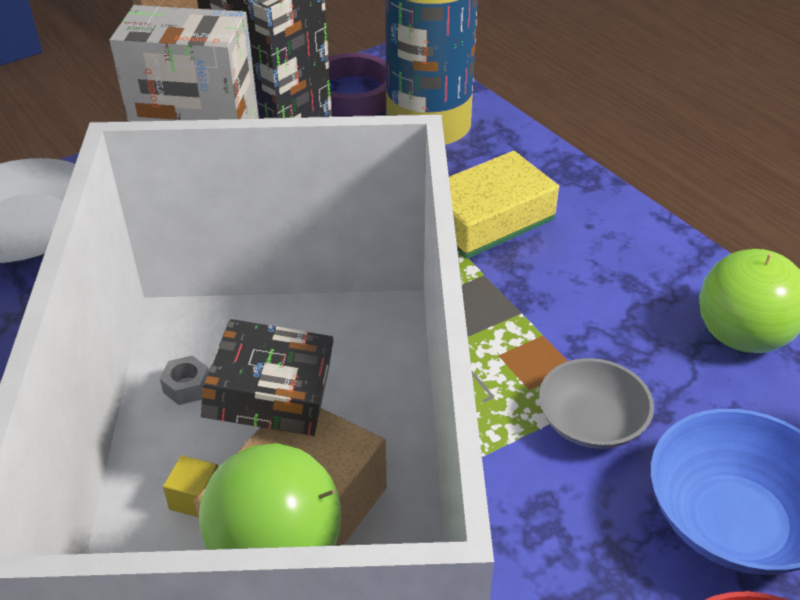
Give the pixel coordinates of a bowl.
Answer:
(596, 403)

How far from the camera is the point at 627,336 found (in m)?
0.814

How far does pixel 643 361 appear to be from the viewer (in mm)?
793

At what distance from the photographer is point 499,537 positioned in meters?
0.676

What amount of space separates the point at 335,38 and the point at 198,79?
1.633 meters

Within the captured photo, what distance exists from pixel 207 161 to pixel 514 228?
11.38 inches

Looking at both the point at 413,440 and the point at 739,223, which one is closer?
the point at 413,440

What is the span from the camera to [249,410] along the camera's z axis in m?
0.648

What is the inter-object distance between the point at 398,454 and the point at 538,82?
167.9 centimetres

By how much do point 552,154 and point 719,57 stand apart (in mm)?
1522

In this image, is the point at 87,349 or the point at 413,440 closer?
the point at 87,349

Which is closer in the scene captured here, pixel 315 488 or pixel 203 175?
pixel 315 488

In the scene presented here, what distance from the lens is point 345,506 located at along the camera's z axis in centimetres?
64.4

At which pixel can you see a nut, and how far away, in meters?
[182, 372], 0.773 meters

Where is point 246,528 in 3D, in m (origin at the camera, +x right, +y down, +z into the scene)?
(-0.082, 0.122, 0.532)

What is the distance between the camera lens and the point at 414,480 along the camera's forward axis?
706 mm

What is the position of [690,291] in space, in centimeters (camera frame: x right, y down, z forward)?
(24.8, -0.7, 85.3)

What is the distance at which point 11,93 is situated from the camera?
223.2 cm

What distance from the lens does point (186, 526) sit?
679mm
